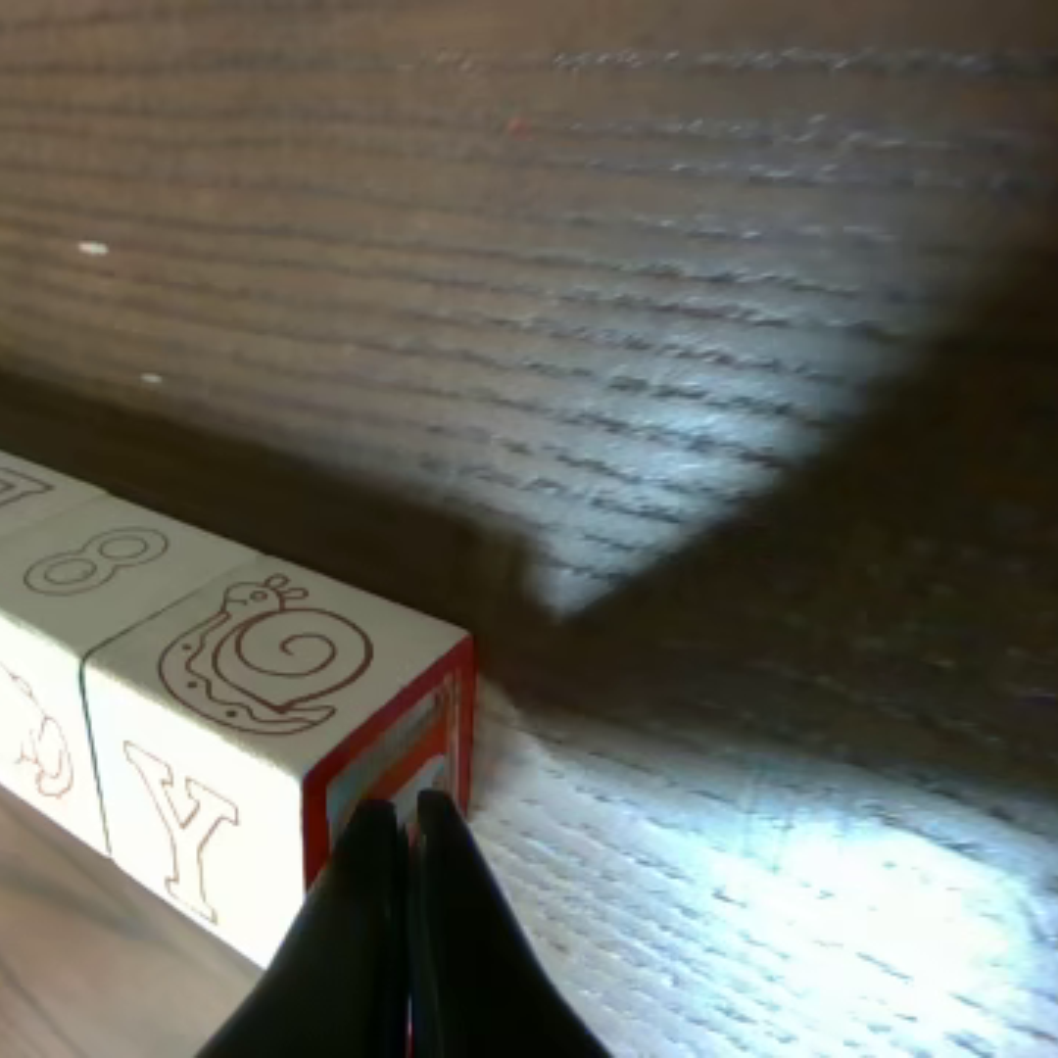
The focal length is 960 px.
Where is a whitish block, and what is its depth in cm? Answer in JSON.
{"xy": [283, 700], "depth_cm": 9.2}
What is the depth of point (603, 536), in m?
0.090
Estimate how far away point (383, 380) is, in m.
0.099
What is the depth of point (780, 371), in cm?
7.5
